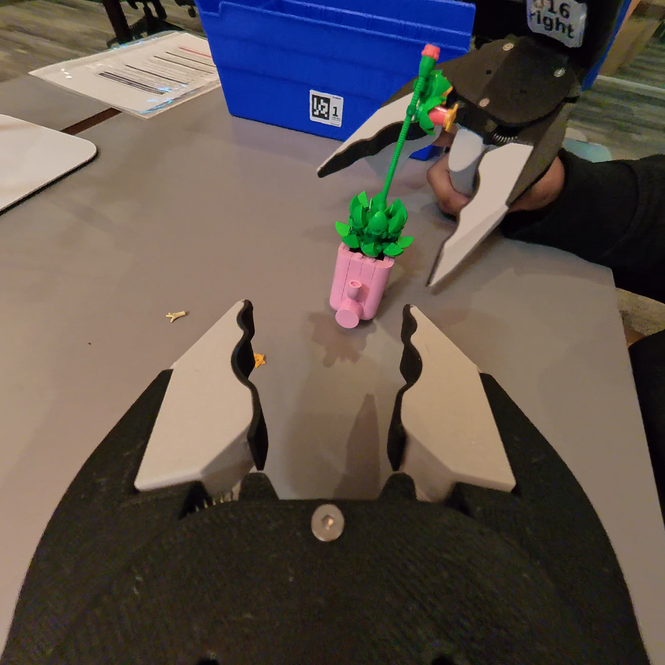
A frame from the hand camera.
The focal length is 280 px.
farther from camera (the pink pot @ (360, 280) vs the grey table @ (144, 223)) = grey table
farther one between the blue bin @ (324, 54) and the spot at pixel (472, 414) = blue bin @ (324, 54)
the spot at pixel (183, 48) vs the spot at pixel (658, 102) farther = spot at pixel (658, 102)
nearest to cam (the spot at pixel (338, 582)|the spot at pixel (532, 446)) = spot at pixel (338, 582)
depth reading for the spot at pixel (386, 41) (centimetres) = 26
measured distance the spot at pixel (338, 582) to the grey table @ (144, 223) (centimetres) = 30
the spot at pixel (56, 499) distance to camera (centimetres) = 14
